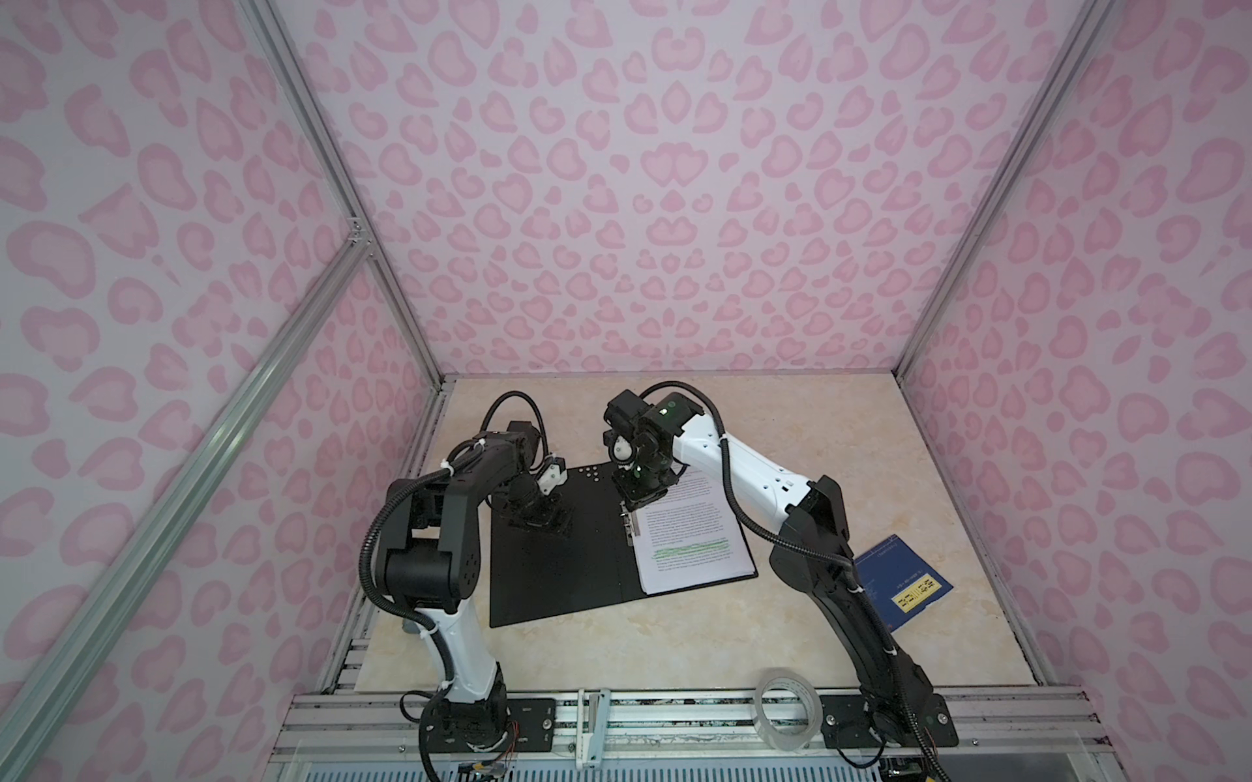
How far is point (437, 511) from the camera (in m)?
0.555
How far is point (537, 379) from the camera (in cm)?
122.5
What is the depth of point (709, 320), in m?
1.147
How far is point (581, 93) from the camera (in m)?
0.803
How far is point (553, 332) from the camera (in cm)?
115.7
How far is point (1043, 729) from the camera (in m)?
0.748
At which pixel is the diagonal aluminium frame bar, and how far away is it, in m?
(157, 535), 0.528 m
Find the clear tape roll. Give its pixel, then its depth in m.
(815, 709), 0.717 m
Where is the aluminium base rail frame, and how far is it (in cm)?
(1043, 731), 74.7 cm
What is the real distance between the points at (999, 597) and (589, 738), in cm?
79.2
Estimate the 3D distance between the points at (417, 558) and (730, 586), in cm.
57.0
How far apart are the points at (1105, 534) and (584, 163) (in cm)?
104.3
